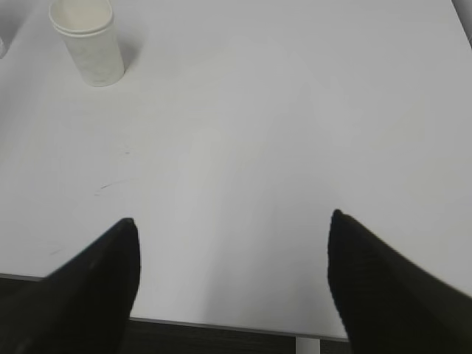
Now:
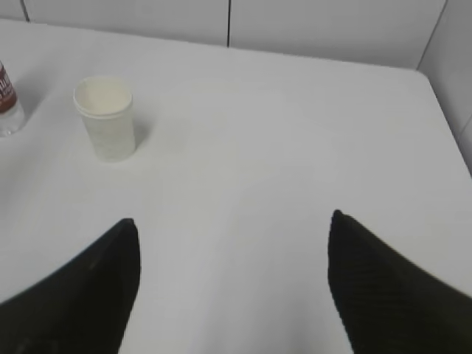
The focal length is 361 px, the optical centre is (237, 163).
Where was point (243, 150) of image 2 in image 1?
[239, 66]
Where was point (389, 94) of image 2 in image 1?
out of view
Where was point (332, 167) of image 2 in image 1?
[336, 79]
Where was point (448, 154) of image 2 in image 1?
[460, 58]
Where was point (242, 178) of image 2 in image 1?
[240, 96]
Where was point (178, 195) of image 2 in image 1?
[174, 117]
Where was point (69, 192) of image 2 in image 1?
[60, 120]
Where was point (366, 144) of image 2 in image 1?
[372, 52]
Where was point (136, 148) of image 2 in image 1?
[125, 70]
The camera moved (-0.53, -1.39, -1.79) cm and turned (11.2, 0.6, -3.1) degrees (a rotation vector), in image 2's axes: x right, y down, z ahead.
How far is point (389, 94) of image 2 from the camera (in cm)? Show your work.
Same point in image 1: out of view, so can't triangulate
Estimated depth ~ 63.7 cm
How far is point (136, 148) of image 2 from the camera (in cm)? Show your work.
Same point in image 1: (125, 70)
Lens distortion: small
Corrected for the turn = (125, 70) rotated by (-11.2, -0.6, 3.1) degrees = (128, 137)
Shift in y = 137 - 148 = -11 px
Pixels from centre = 137 - 163 = -26 px
Depth = (focal length * move down - pixels from centre * move ahead) / shift = (361 * (-1.39) - (-26) * (-1.79)) / (-11) = (-501.79 - 46.54) / (-11) = -548.33 / (-11) = 49.8 cm
